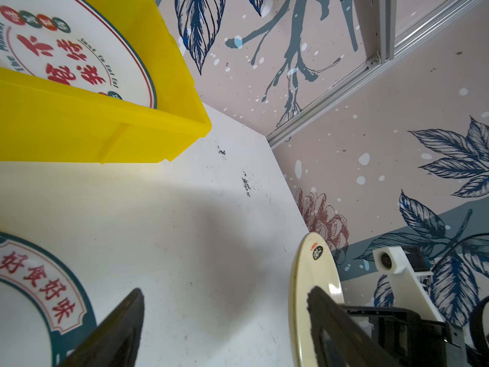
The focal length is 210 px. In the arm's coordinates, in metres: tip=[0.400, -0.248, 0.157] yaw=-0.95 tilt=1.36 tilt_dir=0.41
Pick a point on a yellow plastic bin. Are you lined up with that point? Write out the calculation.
Yellow plastic bin: pixel (7, 115)
Spot straight below the gripper: (92, 347)
Gap right in the picture ~ -0.124 m
Gap up in the picture ~ 0.091 m
Picture right, in the arm's axes = (cos(yaw), sin(yaw)) = (cos(-0.95), sin(-0.95)) = (0.582, -0.813)
Picture up, in the arm's axes = (-sin(yaw), cos(yaw)) = (0.813, 0.582)
Move = gap right * picture right + gap up * picture up = -0.124 * (0.582, -0.813) + 0.091 * (0.813, 0.582) = (0.002, 0.154) m
New position = tip + move = (0.400, -0.248) + (0.002, 0.154) = (0.402, -0.094) m
Length of the move = sqrt(0.002**2 + 0.154**2) = 0.154 m
Lined up (within 0.02 m)? 0.154 >= 0.02, so no
